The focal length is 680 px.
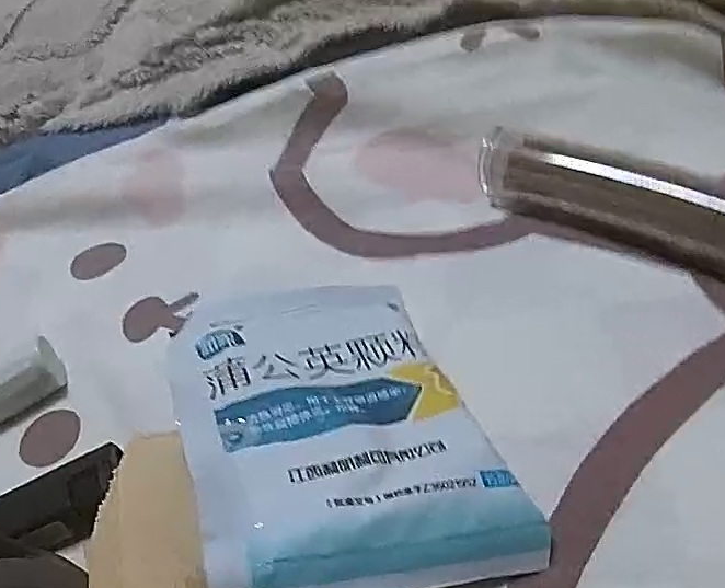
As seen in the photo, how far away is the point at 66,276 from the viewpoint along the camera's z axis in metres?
0.252

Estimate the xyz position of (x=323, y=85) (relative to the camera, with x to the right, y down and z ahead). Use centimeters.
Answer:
(-1.2, -8.2, 25.8)

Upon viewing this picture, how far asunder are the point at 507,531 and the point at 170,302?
13.9 centimetres

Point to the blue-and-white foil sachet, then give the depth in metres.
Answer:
(355,447), 0.132 metres

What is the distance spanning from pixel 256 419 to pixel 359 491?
0.028 meters

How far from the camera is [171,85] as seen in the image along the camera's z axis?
1.138ft

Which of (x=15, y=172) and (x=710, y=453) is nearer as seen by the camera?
(x=710, y=453)

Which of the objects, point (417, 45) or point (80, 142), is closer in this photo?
point (417, 45)

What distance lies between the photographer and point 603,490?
0.428 ft

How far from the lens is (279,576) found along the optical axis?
0.104 meters

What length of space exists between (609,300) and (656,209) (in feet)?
0.108

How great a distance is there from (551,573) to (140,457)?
8.4 cm

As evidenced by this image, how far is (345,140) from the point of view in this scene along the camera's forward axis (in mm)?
249

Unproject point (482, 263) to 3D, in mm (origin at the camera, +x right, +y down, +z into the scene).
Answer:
(34, -10, 194)

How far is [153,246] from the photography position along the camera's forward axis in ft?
0.806

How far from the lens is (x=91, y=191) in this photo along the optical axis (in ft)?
0.920

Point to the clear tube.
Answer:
[656,217]

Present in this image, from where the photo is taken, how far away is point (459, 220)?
21.2 cm
